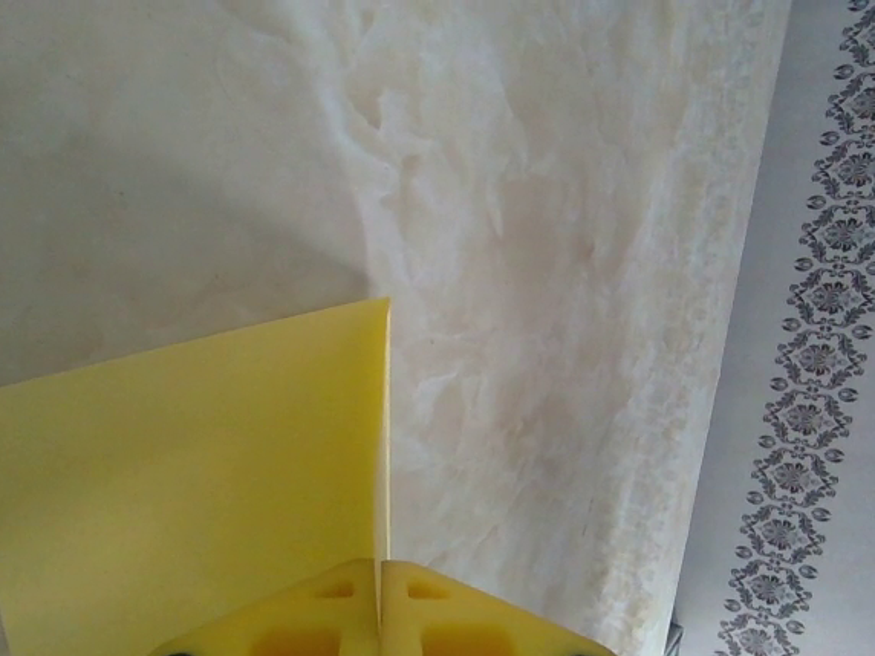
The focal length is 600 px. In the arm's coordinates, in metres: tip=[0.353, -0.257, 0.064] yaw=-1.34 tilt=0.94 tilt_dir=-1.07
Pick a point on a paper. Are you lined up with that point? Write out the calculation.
Paper: pixel (156, 490)
Where the gripper would land if lowered straight down: (193, 506)
Offset right in the image: about -0.008 m
Offset up in the image: about 0.006 m
Image right, in the arm's axes = (cos(yaw), sin(yaw)) = (cos(-1.34), sin(-1.34)) = (0.229, -0.973)
Image up, in the arm's axes = (-sin(yaw), cos(yaw)) = (0.973, 0.229)
Move = offset right * image right + offset up * image up = -0.008 * (0.229, -0.973) + 0.006 * (0.973, 0.229) = (0.004, 0.009) m
Target = tip + move = (0.353, -0.257) + (0.004, 0.009) = (0.357, -0.248) m
Length of the move = sqrt(0.004^2 + 0.009^2) = 0.010 m
Lined up (within 0.02 m)? 0.010 < 0.02, so yes
